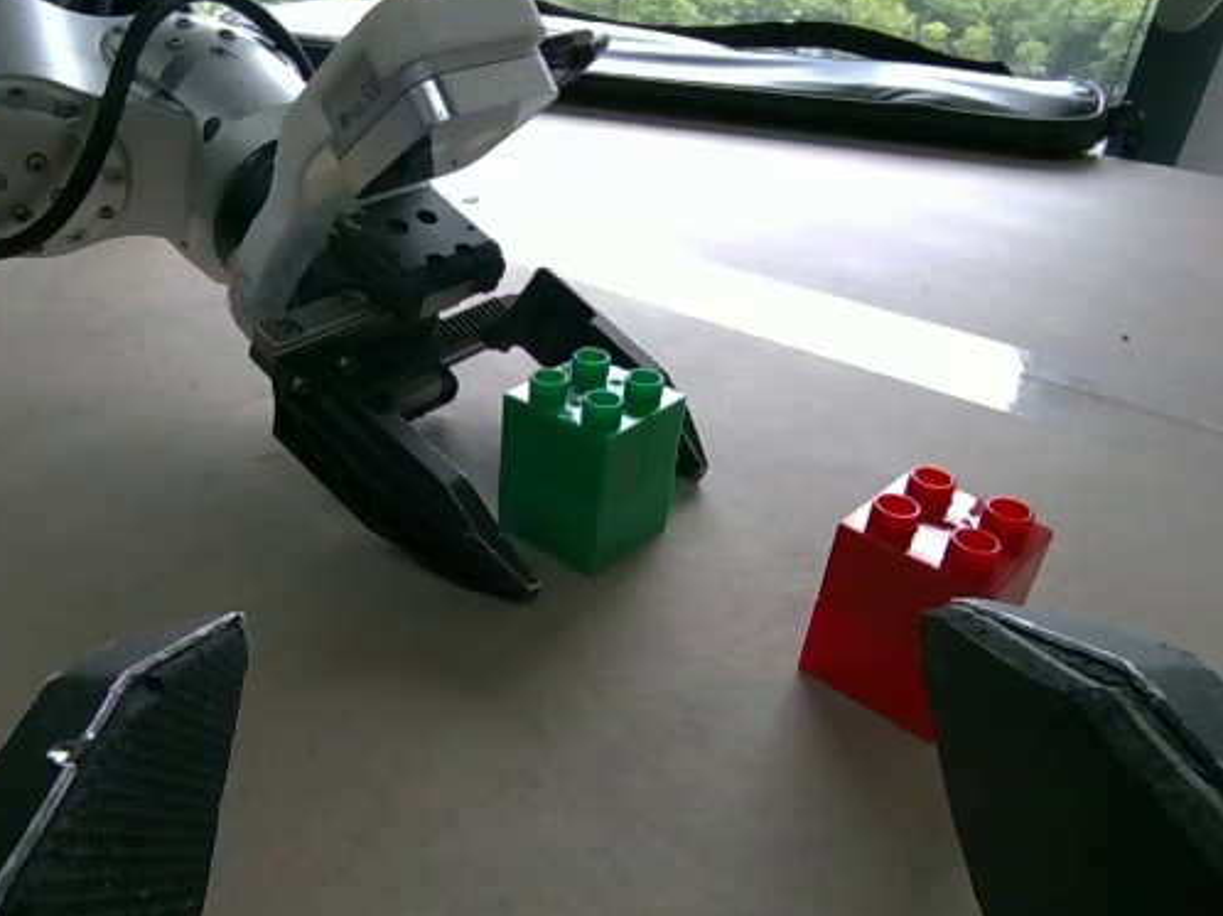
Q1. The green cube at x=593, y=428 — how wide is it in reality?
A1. 4.3 cm

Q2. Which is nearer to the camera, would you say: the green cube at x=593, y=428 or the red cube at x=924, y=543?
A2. The red cube

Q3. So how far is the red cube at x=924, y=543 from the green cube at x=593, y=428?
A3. 7.4 cm

